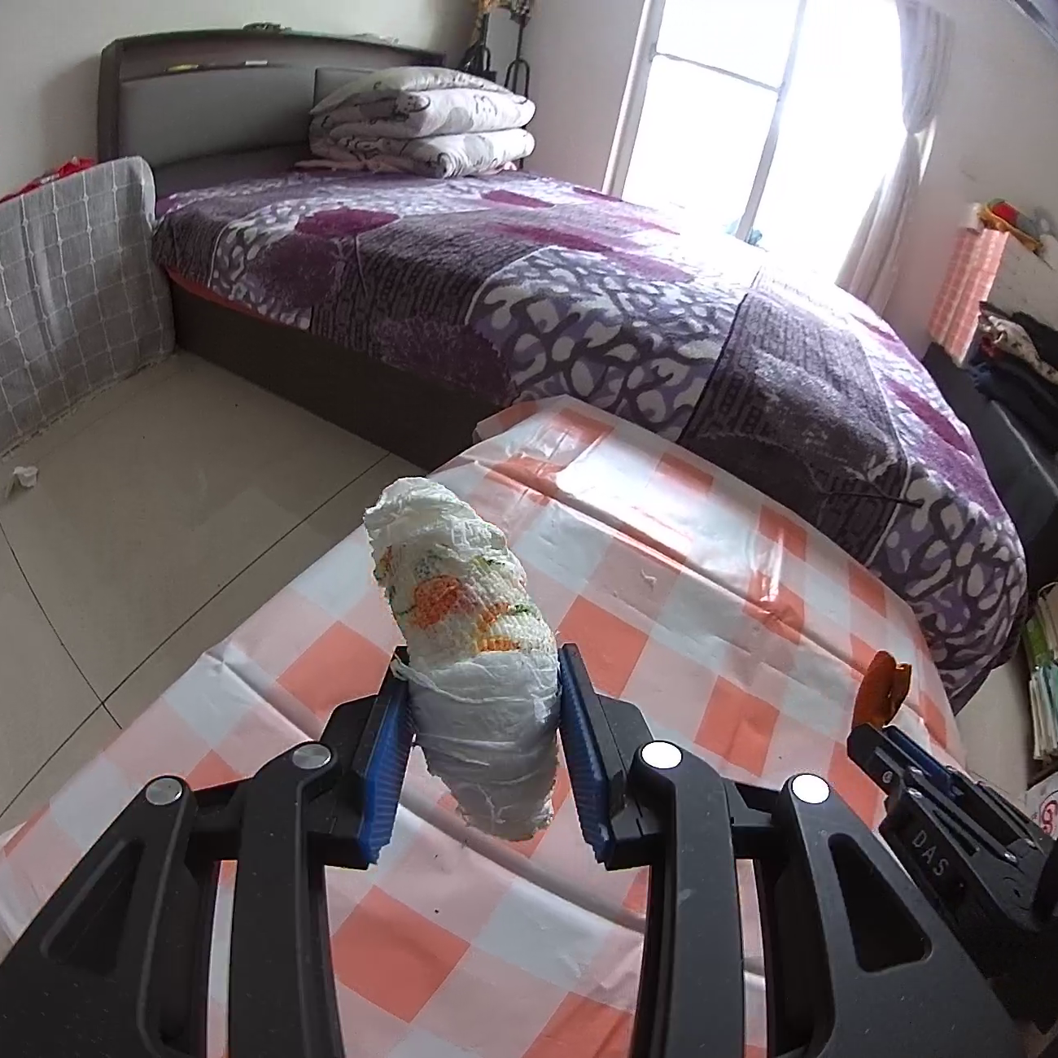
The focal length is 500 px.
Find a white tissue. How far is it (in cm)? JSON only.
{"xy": [485, 670], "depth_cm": 9.6}
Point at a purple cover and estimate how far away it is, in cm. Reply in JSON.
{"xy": [507, 288], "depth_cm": 54.5}
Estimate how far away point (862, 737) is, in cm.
16.7
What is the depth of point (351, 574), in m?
0.32
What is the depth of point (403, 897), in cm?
19.6
